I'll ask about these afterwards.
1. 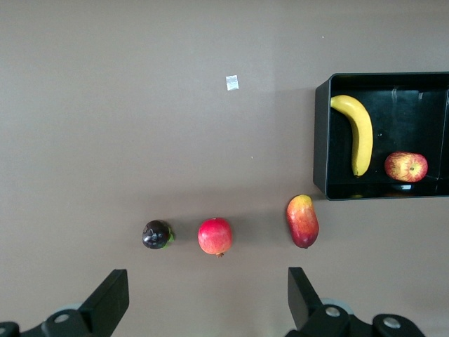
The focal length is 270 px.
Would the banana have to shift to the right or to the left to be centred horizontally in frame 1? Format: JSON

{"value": "left"}

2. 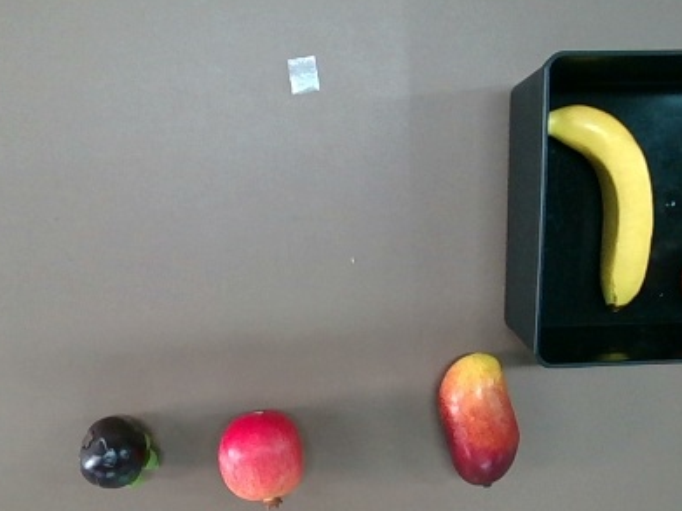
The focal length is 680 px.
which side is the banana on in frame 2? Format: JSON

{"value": "right"}

